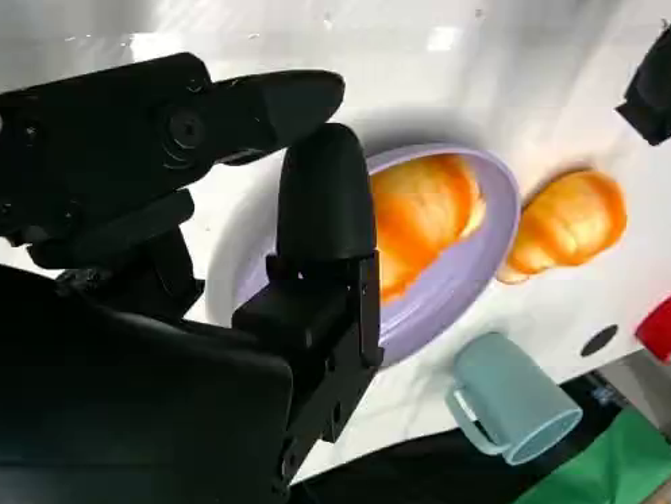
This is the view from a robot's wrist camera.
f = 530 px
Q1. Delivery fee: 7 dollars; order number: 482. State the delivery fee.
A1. 7 dollars

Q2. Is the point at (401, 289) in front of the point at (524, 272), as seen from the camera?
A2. yes

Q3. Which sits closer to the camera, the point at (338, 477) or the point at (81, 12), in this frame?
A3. the point at (81, 12)

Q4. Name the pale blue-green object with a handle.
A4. It's a mug.

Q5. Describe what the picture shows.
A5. A black gripper reaches over a white table with a purple oval dish holding an orange-and-yellow bread-like item, a similar item beside it, and a pale blue-green mug near the edge.

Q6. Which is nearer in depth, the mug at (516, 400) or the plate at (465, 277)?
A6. the plate

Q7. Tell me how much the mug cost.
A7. I can't tell what the mug cost from the photo.

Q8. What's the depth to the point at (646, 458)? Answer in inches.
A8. approximately 42.4 in

